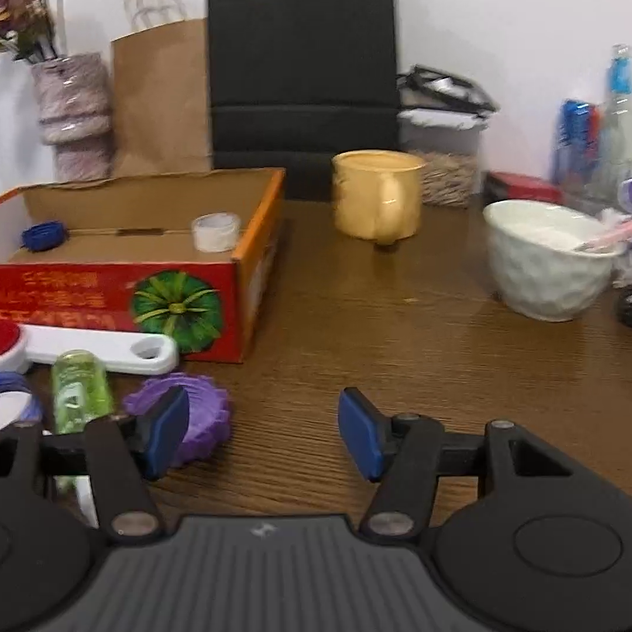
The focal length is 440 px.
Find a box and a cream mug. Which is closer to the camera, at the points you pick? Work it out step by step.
Box: pixel (129, 268), depth: about 24.4 cm
Cream mug: pixel (375, 186), depth: about 40.1 cm
Depths: 24.4 < 40.1
Closer: box
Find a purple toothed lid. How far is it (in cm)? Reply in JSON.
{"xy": [210, 414], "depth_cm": 20.3}
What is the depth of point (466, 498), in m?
0.168
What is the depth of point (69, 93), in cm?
59.7
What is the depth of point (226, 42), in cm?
50.2
